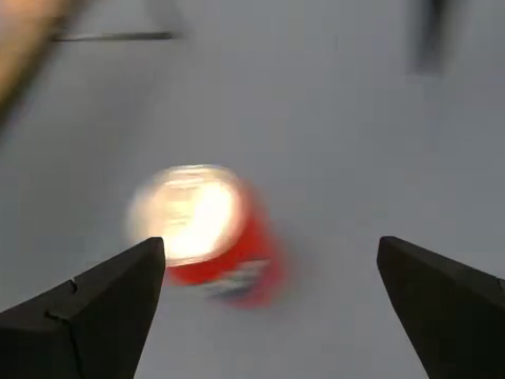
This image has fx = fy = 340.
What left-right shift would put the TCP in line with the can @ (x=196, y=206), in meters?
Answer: left: 0.033 m
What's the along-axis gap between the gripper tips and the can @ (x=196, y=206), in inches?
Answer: 2.7 in
